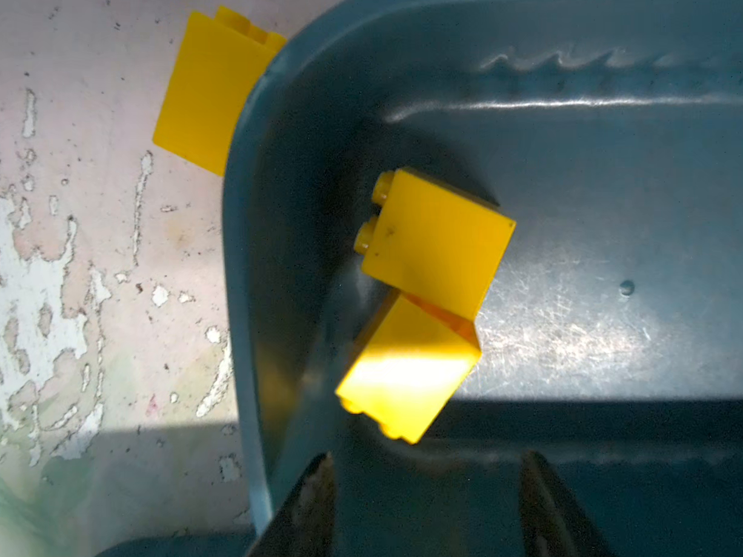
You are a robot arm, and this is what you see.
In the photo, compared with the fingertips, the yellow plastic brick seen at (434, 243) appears higher.
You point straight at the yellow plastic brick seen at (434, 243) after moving 0.4 cm to the right and 3.1 cm up.
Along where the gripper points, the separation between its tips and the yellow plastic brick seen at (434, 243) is 4.6 cm.
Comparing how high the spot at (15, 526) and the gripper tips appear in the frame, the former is lower.
